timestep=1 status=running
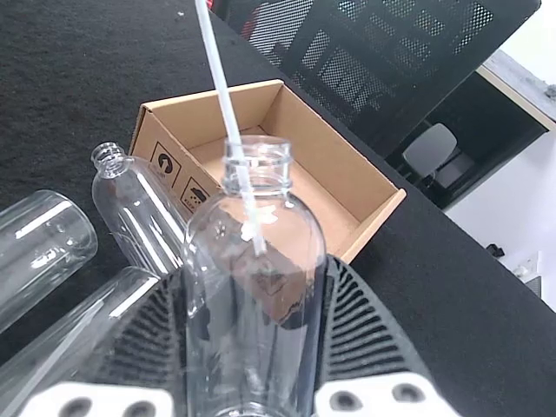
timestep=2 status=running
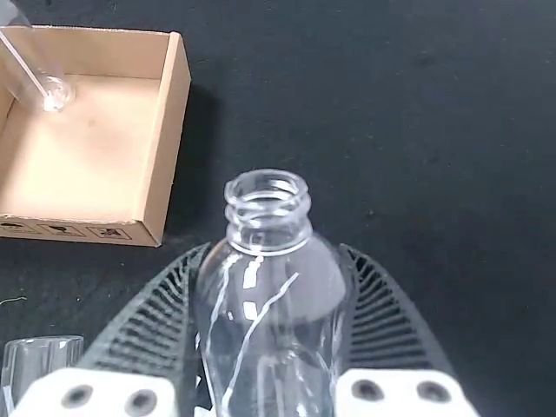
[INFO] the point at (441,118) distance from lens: 33.3cm
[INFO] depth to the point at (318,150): 32.2cm
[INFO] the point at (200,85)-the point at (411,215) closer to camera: the point at (411,215)
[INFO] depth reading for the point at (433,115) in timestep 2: 33.4cm
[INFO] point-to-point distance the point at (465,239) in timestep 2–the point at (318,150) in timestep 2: 12.9cm
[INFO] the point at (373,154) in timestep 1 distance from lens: 46.3cm
